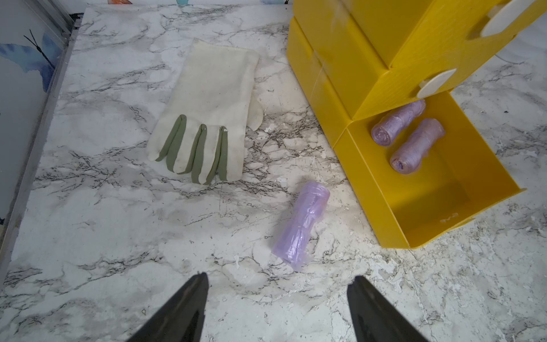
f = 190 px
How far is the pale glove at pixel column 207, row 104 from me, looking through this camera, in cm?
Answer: Approximately 32.3 centimeters
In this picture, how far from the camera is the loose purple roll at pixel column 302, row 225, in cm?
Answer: Approximately 24.4 centimeters
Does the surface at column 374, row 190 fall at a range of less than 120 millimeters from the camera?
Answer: Nope
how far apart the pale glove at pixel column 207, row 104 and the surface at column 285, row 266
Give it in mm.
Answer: Approximately 268 millimeters
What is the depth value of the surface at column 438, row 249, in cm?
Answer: Approximately 27.7 centimeters
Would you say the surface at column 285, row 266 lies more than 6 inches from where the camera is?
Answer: Yep
